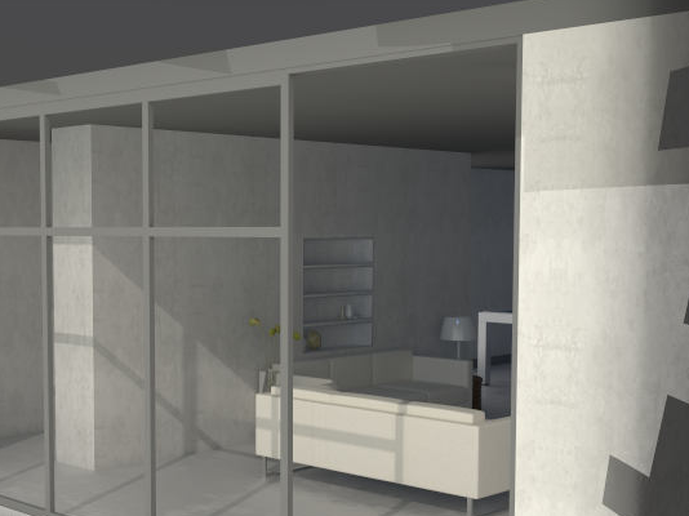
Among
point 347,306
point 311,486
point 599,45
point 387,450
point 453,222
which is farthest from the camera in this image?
point 453,222

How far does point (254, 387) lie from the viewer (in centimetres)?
936

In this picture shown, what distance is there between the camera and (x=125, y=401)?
8.35 m

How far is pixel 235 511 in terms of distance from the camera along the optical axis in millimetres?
7031

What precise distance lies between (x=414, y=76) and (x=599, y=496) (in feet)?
7.64

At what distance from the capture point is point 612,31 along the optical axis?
168 inches

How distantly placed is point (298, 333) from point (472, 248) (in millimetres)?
5773

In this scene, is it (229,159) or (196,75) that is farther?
(229,159)

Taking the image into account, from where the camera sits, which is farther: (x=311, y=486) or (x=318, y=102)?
(x=311, y=486)

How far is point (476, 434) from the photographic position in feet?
22.4

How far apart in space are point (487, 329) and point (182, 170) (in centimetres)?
526

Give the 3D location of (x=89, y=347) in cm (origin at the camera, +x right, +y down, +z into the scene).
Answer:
(-184, 65, 814)

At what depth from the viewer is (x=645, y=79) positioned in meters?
4.18

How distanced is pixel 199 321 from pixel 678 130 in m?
5.38

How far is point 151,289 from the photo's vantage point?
238 inches

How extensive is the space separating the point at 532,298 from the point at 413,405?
285cm

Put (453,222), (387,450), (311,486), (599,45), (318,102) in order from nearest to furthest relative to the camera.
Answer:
(599,45) → (318,102) → (387,450) → (311,486) → (453,222)

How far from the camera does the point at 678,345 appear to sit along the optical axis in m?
4.11

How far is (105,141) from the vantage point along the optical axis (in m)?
8.17

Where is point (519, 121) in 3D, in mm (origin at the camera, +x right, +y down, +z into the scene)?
(670, -523, 4526)

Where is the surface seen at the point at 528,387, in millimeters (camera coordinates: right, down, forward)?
(711, 506, 4506)

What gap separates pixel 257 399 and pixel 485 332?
5.35 meters

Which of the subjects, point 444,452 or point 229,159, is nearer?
point 444,452
